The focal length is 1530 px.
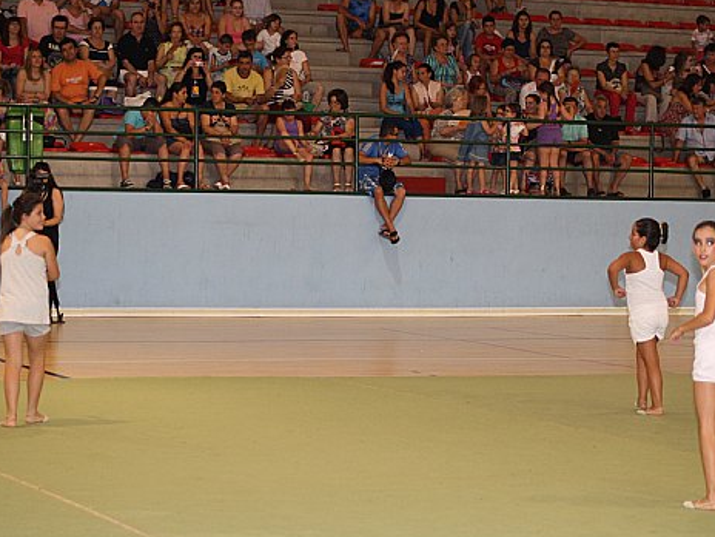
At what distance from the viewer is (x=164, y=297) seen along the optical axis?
2172 centimetres

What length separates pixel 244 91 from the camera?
922 inches

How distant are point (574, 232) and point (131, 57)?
290 inches

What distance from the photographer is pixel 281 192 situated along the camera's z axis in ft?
72.5

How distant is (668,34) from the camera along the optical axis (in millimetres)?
29458

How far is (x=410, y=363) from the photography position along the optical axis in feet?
51.0

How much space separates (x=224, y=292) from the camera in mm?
21988

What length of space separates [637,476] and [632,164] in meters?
16.8

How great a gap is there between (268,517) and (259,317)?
14354 millimetres

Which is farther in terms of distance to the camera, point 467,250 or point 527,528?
point 467,250

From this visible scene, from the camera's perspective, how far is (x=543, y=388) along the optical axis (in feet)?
44.3

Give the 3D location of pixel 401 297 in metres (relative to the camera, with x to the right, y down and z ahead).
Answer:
(0.65, 0.42, 22.69)

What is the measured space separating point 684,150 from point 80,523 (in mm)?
19139

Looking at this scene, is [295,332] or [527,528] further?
[295,332]

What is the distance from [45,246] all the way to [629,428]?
4.37 m

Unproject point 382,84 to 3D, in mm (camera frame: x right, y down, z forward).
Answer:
(399, -2891, 23940)

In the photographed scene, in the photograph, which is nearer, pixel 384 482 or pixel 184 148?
pixel 384 482

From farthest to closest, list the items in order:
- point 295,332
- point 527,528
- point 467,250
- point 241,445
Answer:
point 467,250
point 295,332
point 241,445
point 527,528

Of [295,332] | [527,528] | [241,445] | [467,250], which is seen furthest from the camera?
[467,250]

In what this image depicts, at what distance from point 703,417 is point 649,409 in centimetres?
402

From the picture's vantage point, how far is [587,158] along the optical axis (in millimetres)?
24332

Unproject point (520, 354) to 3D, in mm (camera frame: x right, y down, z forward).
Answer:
(1790, 941, 16800)

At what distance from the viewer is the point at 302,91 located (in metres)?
24.7
